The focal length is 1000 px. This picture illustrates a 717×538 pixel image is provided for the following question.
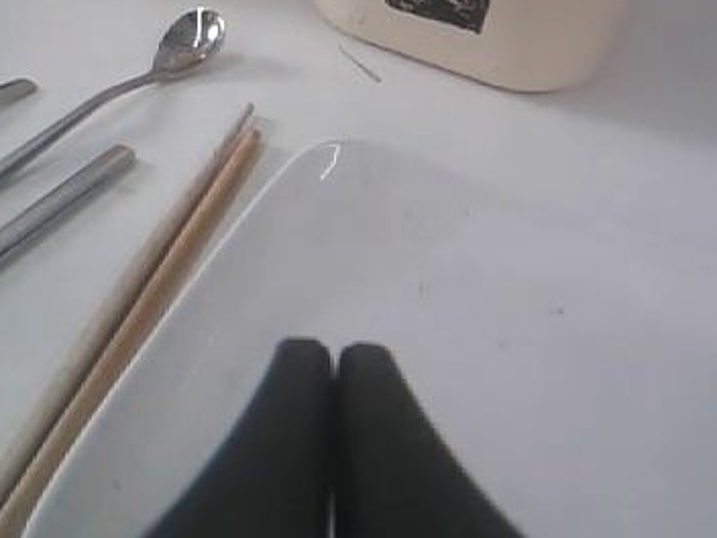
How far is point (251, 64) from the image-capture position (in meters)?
0.478

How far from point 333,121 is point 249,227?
97 mm

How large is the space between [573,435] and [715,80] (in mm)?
275

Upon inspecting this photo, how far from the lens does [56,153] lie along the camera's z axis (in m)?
0.405

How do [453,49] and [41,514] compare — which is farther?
[453,49]

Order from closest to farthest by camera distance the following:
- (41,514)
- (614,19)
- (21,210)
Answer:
(41,514) < (21,210) < (614,19)

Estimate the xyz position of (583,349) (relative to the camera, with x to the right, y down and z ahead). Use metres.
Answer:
(0.079, 0.028, 0.365)

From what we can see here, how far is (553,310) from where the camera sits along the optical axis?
378mm

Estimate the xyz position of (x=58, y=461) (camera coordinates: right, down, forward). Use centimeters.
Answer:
(-8.7, 5.5, 30.1)

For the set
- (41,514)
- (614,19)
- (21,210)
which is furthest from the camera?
(614,19)

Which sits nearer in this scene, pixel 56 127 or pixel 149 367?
pixel 149 367

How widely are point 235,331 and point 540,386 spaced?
4.13 inches

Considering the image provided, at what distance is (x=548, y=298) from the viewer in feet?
1.252

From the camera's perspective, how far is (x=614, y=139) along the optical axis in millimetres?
473

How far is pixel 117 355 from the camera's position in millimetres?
332

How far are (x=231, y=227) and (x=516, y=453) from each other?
0.137 metres

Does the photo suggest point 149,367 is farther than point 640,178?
No

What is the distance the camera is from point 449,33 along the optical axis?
47.9 cm

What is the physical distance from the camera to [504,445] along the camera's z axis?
32.9 centimetres

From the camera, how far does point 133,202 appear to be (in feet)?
1.278

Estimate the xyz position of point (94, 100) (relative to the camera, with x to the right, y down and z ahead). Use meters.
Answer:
(-0.115, -0.073, 0.429)

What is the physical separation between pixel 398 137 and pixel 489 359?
133 mm

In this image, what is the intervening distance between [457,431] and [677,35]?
332 millimetres
